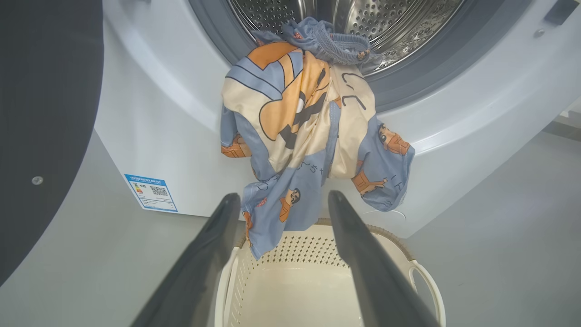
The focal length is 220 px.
(1) What is the true 3D distance from pixel 318,299 to pixel 506,132? [cm]
Solution: About 37.7cm.
(2) I need the actual distance from pixel 279,180 to pixel 264,77, not the on-screen one. [cm]
Solution: About 10.8cm.
(3) Distance of pixel 445,109 from camera < 20cm? Return a boolean.
Solution: False
(4) Give the depth of pixel 506,132 relative to the camera. [cm]
Solution: About 25.6cm.
(5) Depth reading at pixel 279,180? [cm]
Solution: About 25.0cm.
(6) Answer this for the image: pixel 318,299 closer to the camera than pixel 239,45? Return a boolean.
Solution: False
(7) Which is closer to where the photo was taken from, pixel 264,77 or pixel 501,146?
Solution: Pixel 264,77.
